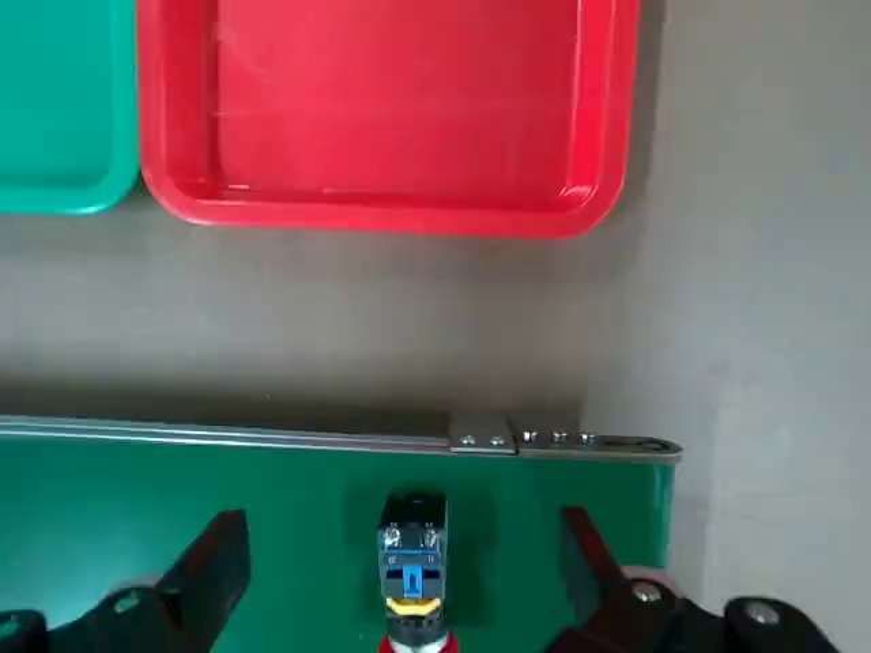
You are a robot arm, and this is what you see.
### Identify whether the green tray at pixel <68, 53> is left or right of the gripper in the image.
Left, that's it.

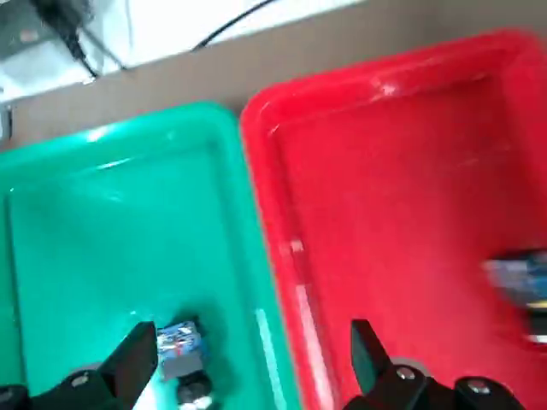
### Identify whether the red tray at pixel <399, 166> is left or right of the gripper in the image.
Right, that's it.

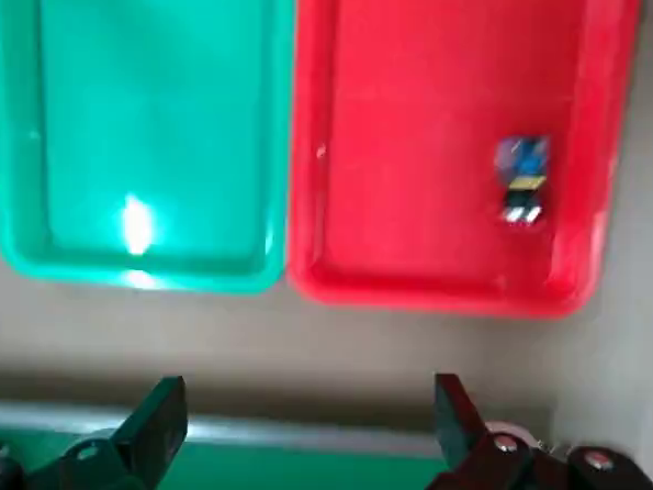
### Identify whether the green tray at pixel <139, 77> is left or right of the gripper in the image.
Left, that's it.

